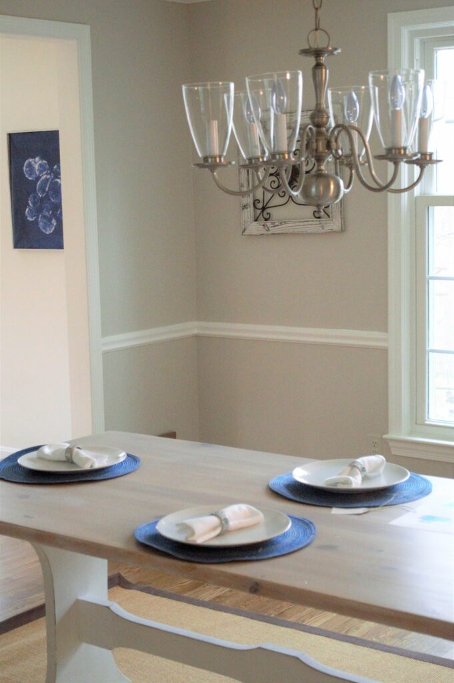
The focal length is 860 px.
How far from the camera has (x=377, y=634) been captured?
297 centimetres

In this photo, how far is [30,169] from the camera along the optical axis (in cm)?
486

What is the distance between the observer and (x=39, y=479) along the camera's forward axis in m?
2.24

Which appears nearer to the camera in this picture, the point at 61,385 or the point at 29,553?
the point at 29,553

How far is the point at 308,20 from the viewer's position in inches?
157

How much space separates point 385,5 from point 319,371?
66.0 inches

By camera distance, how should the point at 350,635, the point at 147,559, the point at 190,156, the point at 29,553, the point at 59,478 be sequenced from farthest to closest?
the point at 190,156
the point at 29,553
the point at 350,635
the point at 59,478
the point at 147,559

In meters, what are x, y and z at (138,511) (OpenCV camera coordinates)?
(-0.20, 0.39, 1.98)

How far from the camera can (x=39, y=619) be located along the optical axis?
10.4 feet

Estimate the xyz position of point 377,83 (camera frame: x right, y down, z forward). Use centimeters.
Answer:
(32, -55, 183)

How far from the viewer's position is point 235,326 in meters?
4.44

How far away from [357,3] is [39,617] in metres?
2.89

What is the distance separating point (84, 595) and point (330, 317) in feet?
6.66

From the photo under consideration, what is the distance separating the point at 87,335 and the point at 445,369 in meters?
1.63

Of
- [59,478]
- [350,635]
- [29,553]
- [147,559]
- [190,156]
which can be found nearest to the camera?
[147,559]

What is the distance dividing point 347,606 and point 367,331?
257 cm

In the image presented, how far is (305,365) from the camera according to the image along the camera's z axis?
420 centimetres

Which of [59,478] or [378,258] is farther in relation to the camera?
[378,258]

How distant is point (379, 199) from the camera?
3867 mm

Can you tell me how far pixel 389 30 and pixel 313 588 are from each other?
113 inches

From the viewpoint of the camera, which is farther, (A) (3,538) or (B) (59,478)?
(A) (3,538)

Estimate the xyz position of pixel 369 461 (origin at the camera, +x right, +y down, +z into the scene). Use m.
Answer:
(0.36, 0.30, 2.15)

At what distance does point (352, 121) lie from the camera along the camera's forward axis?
7.22 feet
